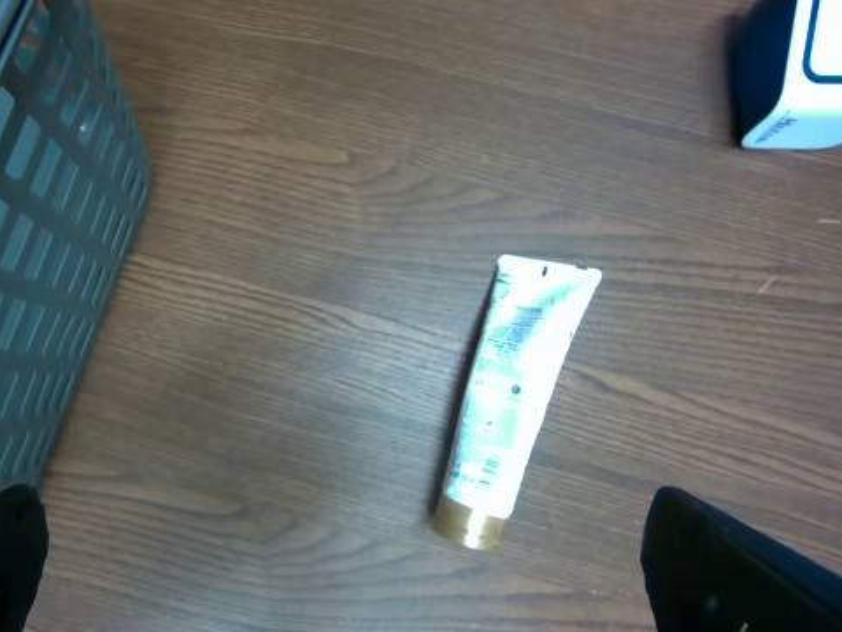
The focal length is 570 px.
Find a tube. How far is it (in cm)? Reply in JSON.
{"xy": [542, 290], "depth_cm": 42.4}
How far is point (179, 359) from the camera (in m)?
0.44
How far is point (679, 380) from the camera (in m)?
0.44
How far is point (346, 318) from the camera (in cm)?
44.3
